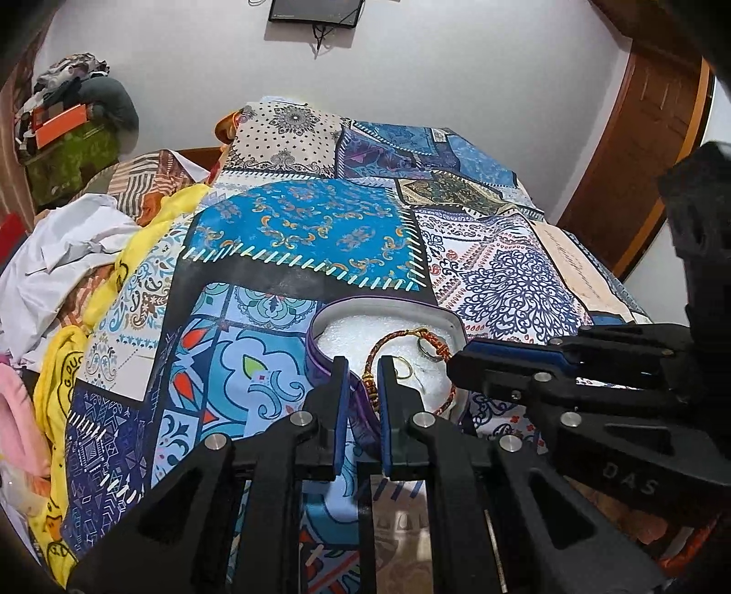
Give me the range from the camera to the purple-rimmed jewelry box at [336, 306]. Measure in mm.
That's 173 mm.

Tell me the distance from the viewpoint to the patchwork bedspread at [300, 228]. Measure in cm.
Somewhere near 25.4 cm.

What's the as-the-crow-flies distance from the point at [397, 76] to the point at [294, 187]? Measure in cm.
About 129.1 cm.

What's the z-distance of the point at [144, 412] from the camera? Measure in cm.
Looks like 13.4 cm.

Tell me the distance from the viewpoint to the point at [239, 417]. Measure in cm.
It's roughly 14.1 cm from the lens.

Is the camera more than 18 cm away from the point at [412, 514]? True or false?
false

